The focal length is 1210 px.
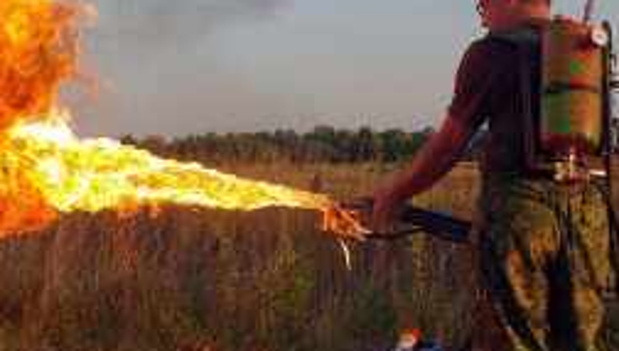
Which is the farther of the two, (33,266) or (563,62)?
(33,266)

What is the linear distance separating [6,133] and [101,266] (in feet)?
14.2

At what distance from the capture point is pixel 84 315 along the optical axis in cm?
922

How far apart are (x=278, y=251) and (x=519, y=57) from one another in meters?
5.31

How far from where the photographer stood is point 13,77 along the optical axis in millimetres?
5806

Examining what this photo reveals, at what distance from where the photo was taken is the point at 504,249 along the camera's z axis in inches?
184

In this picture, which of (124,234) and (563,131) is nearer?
(563,131)

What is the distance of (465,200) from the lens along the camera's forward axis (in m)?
13.0

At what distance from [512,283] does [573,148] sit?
56cm

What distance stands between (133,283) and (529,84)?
5.51m

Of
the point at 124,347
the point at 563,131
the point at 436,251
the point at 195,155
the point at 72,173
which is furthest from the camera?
the point at 195,155

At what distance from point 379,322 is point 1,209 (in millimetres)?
3688

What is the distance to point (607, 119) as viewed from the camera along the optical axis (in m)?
4.69

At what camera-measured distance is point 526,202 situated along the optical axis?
15.4ft

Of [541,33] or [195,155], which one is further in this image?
[195,155]

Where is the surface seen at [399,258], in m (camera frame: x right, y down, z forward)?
(0.76, 0.71, 10.41)

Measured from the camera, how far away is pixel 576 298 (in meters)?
4.71

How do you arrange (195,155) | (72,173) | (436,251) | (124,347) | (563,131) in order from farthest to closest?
(195,155), (436,251), (124,347), (72,173), (563,131)

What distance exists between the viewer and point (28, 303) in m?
9.57

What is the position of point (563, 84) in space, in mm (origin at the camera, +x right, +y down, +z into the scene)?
(914, -328, 4476)

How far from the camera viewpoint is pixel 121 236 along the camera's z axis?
10.6 metres

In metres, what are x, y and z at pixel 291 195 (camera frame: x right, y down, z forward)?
(-0.09, 0.09, 5.73)

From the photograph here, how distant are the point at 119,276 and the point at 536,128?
5.65 meters
